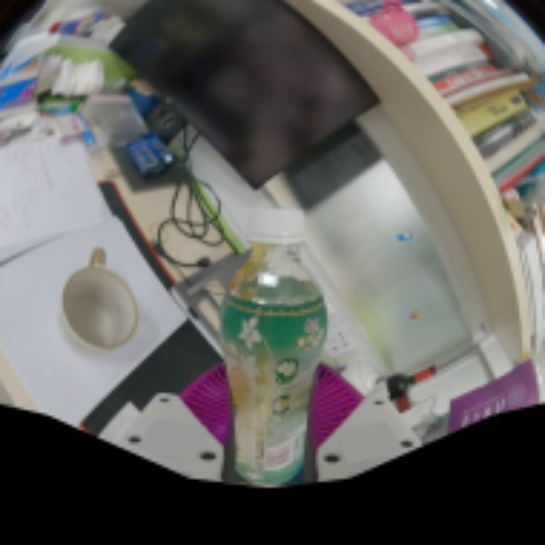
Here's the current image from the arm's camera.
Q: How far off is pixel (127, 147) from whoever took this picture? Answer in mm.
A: Maybe 427mm.
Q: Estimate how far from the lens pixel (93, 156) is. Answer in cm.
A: Close to 36.1cm.
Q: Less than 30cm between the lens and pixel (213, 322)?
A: no
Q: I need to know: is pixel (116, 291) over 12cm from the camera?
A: yes
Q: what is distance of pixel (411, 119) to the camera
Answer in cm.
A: Somewhere near 28.9cm.
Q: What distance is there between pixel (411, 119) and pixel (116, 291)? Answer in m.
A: Roughly 0.470m in a straight line.
